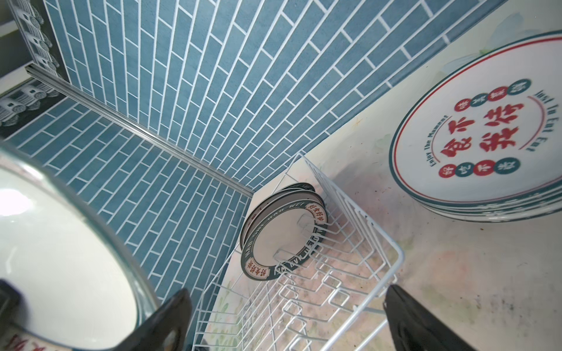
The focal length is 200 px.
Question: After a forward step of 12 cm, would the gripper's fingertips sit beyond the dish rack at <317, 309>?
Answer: Nope.

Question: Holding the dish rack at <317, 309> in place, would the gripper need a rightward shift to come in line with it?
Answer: Yep.

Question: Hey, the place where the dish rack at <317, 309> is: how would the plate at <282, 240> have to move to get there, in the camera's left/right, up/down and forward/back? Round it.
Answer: Right: 6 cm / down: 11 cm / back: 2 cm.

